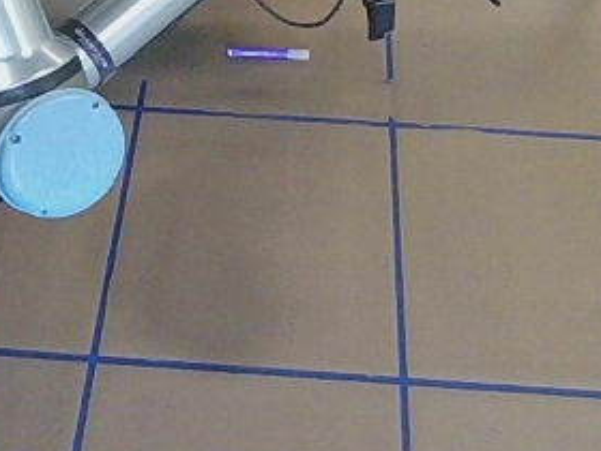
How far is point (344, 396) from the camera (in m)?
0.997
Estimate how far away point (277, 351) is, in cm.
103.0
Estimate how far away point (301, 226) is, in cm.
113.7
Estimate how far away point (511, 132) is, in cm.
123.0
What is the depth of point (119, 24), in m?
0.854
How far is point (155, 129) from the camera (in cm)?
123.1
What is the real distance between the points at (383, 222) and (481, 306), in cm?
17.6
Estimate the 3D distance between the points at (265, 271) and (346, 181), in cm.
19.5
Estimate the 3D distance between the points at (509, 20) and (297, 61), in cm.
38.3
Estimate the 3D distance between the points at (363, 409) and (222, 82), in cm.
55.3
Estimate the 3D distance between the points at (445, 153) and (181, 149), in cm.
40.3
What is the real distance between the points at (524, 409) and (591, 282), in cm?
21.2
